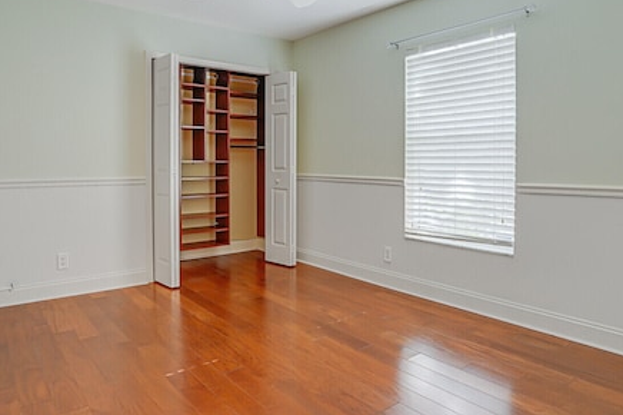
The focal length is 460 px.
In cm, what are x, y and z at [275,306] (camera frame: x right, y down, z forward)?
(-28, 75, 353)

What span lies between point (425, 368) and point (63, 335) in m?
2.22

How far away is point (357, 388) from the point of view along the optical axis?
2.34 metres

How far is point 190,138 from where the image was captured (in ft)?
15.9

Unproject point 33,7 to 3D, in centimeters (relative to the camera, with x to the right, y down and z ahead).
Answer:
(-220, -158, 337)

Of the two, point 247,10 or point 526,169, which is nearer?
point 526,169

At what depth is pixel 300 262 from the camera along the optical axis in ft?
16.5

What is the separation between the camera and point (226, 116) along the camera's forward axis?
191 inches

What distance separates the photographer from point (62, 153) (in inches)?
142

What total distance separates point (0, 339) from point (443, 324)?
288 centimetres

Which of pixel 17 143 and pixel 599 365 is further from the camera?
pixel 17 143

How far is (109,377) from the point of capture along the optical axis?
238 cm

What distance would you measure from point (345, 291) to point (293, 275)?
676 mm

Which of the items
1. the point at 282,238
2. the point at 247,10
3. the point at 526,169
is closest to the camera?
the point at 526,169

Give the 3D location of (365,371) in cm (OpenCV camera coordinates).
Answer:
(28, 86, 252)

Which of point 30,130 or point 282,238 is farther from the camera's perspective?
point 282,238

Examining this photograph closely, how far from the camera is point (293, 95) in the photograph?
183 inches

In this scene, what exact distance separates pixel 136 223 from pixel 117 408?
7.42 ft

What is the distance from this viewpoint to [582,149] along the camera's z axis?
2.90 metres

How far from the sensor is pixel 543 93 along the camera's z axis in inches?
119

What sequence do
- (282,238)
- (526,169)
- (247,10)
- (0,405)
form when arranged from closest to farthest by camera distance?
(0,405)
(526,169)
(247,10)
(282,238)

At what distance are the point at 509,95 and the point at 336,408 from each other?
2358mm

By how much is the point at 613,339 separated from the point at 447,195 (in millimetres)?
1370
